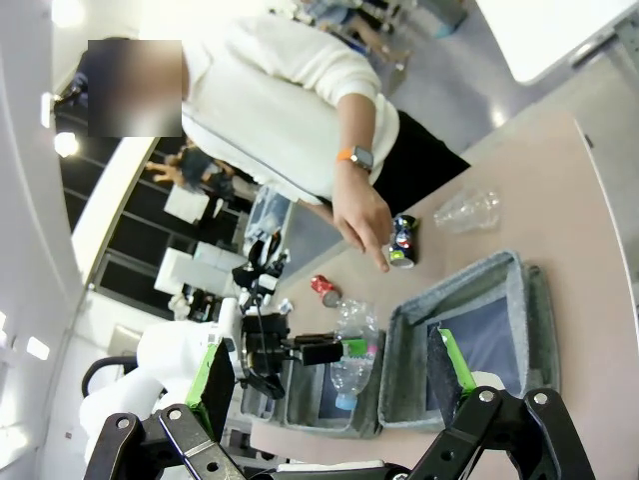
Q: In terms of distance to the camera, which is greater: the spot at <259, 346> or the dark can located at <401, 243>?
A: dark can located at <401, 243>
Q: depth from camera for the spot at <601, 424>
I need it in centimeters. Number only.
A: 29.8
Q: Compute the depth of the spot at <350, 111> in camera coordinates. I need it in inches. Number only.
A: 25.6
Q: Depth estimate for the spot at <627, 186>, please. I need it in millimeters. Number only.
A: 1037
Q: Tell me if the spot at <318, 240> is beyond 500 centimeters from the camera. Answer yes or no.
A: no
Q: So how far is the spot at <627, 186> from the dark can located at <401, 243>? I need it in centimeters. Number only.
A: 110.1
